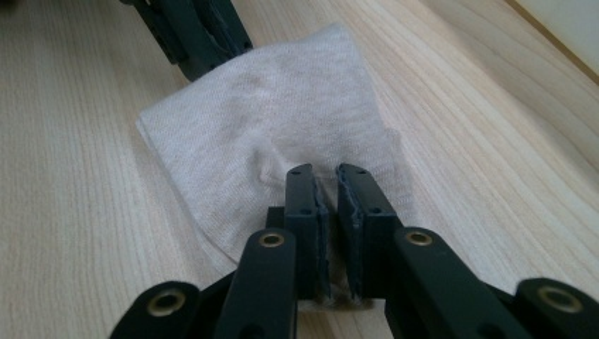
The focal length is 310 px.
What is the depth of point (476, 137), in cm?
13.2
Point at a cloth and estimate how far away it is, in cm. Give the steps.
Position in the image: (277, 112)
Edges: (183, 205), (378, 115)
Apparent span = √((378 − 183)² + (205 − 115)²) = 215 px
Real span ≈ 6.8 cm
Depth = focal length × real span ÷ apparent span = 310 × 6.8 ÷ 215 = 9.8 cm
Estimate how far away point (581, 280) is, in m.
0.107
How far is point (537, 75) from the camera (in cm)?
14.7
